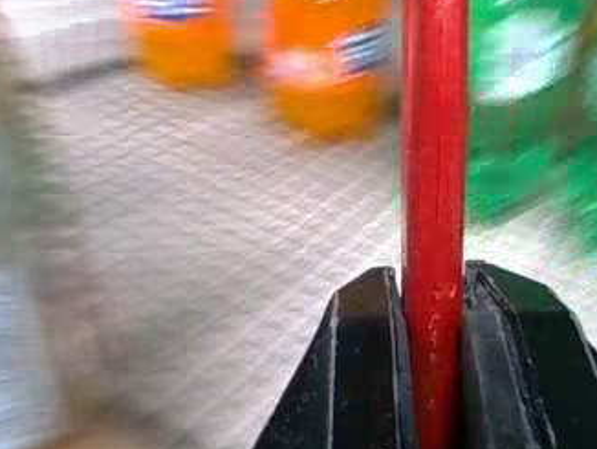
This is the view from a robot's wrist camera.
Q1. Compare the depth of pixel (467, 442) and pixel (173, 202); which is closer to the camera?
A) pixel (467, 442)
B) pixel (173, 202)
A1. A

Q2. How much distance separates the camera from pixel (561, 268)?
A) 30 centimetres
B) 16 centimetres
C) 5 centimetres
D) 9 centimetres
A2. A

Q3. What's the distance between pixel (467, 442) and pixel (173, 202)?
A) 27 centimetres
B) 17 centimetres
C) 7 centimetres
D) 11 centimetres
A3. A

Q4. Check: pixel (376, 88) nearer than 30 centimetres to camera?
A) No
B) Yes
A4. A

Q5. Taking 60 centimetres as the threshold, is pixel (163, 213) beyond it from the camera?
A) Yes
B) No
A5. B

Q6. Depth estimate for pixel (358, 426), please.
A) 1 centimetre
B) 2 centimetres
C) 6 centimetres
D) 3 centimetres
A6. C

